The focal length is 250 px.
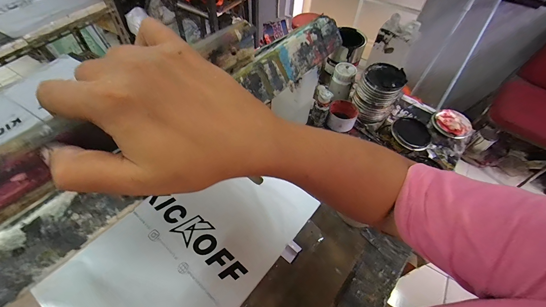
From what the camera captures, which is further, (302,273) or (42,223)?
(302,273)

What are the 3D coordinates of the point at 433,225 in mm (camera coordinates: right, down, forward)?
(160, 72, 251)

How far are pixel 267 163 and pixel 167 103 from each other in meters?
0.07

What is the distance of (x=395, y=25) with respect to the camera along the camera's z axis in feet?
2.11

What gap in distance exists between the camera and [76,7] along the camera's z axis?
0.98m

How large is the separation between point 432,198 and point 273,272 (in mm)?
350

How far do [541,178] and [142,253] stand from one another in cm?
221.8

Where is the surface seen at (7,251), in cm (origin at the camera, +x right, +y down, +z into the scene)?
(-13.9, 5.1, 12.8)

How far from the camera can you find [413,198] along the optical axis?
26.9cm

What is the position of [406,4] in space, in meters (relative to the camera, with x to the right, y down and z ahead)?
(0.891, -0.997, 1.659)

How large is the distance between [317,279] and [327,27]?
0.45m

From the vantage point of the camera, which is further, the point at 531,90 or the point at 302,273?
the point at 531,90

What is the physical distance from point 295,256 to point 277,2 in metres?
2.11

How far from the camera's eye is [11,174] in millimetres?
137

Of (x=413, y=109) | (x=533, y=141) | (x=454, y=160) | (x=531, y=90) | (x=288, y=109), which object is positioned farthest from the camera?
(x=533, y=141)

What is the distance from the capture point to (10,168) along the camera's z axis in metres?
0.14

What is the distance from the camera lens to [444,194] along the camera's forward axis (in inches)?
9.93

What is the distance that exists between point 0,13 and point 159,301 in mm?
1319

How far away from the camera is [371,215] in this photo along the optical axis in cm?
28.3

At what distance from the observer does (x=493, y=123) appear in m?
1.56

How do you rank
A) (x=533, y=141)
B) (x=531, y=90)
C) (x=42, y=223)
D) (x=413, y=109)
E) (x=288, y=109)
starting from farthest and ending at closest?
(x=533, y=141) > (x=531, y=90) > (x=413, y=109) > (x=288, y=109) > (x=42, y=223)

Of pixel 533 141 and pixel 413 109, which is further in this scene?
pixel 533 141

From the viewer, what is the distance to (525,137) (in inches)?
61.39
